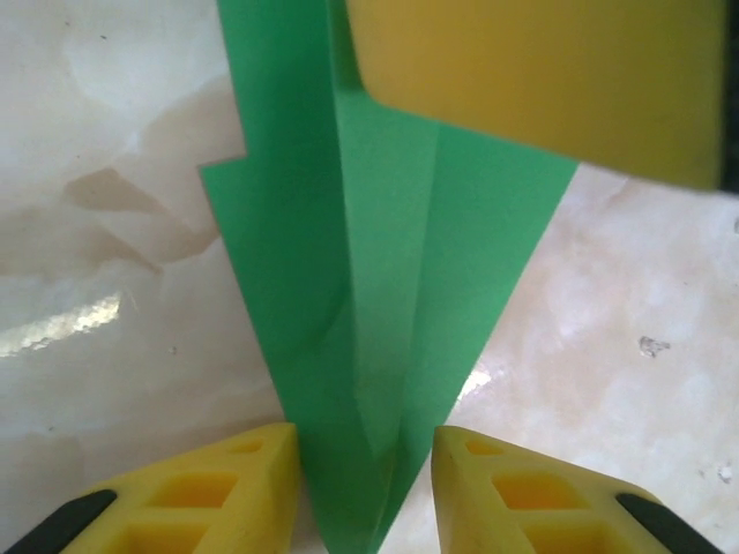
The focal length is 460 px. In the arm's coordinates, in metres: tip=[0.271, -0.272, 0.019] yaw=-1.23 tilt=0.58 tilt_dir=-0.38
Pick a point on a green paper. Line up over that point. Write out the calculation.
Green paper: at (344, 279)
Spot straight below the gripper: (363, 444)
Gap right in the image ≈ -0.004 m
Gap up in the image ≈ 0.034 m
Image right, in the arm's axes = (cos(yaw), sin(yaw)) = (cos(-1.23), sin(-1.23)) = (0.334, -0.942)
Image up, in the arm's axes = (-sin(yaw), cos(yaw)) = (0.942, 0.334)
Move = gap right · image right + gap up · image up = -0.004 · (0.334, -0.942) + 0.034 · (0.942, 0.334) = (0.031, 0.015) m
Goal = tip + move = (0.271, -0.272) + (0.031, 0.015) = (0.302, -0.257) m
Length of the move = √(0.031² + 0.015²) = 0.034 m
Lined up before the move (within 0.02 m)? 0.034 ≥ 0.02, so no
